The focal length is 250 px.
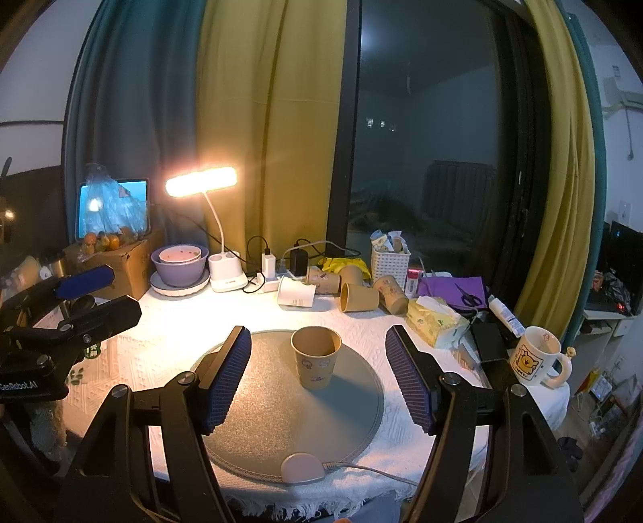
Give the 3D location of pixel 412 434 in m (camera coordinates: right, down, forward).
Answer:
(0.136, 0.243, 0.273)

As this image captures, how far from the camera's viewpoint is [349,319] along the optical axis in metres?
0.559

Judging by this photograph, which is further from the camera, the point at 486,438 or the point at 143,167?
the point at 143,167

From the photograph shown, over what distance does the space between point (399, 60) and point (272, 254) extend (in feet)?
2.645

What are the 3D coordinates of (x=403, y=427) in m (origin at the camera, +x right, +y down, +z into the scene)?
(0.124, 0.237, 0.286)

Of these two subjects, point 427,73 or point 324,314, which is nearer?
point 324,314

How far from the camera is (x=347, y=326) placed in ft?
1.748

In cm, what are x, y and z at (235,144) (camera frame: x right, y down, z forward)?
(-20.4, -29.6, 54.4)

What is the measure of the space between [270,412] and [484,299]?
587mm

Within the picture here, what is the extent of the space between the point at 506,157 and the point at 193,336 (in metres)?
1.385

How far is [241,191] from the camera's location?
1.992 feet

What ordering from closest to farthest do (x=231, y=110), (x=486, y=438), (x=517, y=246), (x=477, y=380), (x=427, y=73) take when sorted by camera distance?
(x=486, y=438) < (x=477, y=380) < (x=231, y=110) < (x=427, y=73) < (x=517, y=246)

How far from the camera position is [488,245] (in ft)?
3.403

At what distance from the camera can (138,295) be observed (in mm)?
524

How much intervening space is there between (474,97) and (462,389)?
3.958 ft

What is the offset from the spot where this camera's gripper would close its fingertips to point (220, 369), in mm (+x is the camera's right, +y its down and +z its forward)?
(-37, 3, -47)

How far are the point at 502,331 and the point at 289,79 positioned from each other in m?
0.793

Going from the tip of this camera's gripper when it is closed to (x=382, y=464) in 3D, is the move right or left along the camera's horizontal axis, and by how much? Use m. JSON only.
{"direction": "right", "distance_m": 0.082}

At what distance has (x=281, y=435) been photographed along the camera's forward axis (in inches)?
10.70

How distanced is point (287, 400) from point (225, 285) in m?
0.402

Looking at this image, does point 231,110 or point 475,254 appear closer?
point 231,110

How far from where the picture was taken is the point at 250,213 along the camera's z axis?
26.08 inches

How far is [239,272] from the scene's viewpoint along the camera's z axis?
69.4 centimetres

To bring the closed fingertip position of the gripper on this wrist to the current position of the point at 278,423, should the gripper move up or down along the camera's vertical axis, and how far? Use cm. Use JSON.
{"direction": "down", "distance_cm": 18.5}

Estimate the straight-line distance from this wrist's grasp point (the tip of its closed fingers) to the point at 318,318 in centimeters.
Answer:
43.7

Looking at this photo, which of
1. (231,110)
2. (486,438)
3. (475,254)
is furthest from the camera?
(475,254)

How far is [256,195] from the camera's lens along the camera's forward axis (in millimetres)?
653
